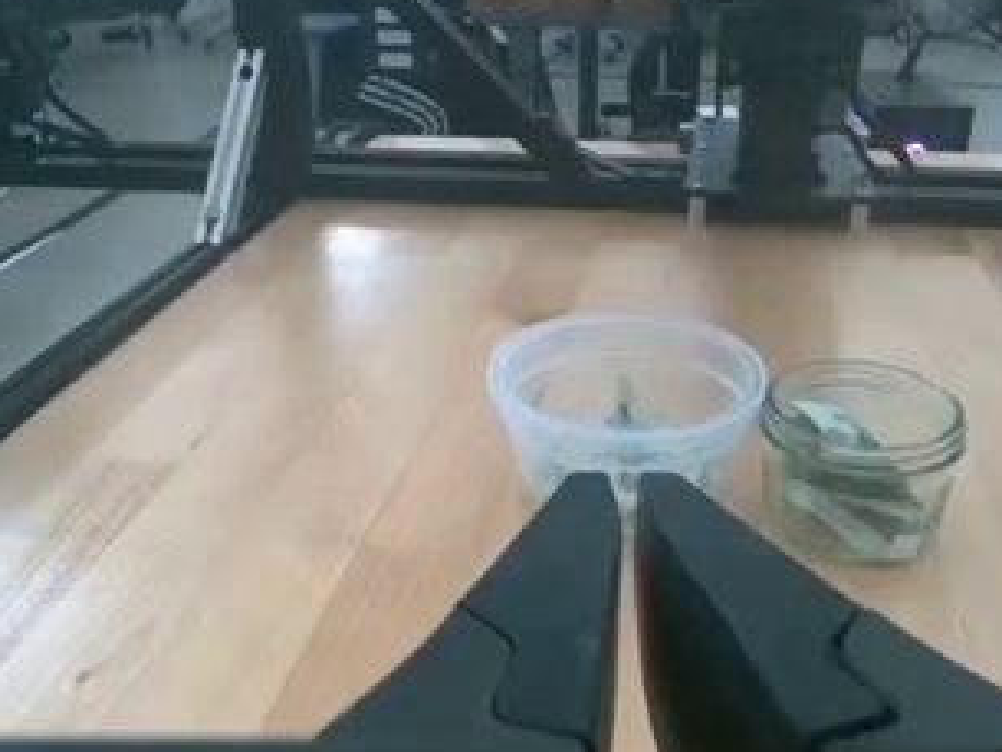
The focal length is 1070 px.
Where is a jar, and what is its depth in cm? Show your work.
Position in the image: (862, 421)
Edge pixels: (767, 463), (957, 463)
Apparent span = 957 - 767 = 190 px
Physical span ≈ 6.4 cm
Distance = focal length × physical span / apparent span = 1070 × 6.4 / 190 = 36.0 cm
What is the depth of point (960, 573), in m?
0.375
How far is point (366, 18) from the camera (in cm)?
79.5
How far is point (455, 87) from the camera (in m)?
0.733
